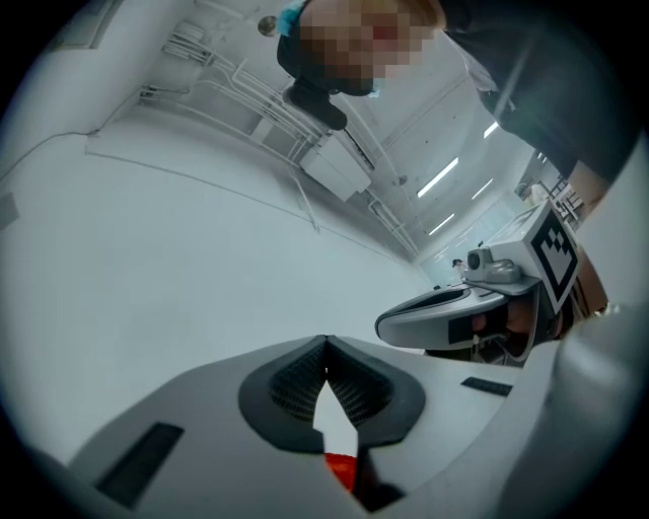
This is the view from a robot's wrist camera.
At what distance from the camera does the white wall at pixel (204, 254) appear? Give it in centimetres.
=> Its depth is about 48.4 centimetres.
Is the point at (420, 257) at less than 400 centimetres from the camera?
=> no
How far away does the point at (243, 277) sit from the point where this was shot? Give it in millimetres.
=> Its depth is about 558 millimetres.
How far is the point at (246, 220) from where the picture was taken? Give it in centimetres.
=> 76.0 centimetres, roughly.
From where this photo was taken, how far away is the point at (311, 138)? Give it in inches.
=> Maybe 61.0 inches.
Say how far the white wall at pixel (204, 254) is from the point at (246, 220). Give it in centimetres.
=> It's about 34.0 centimetres.
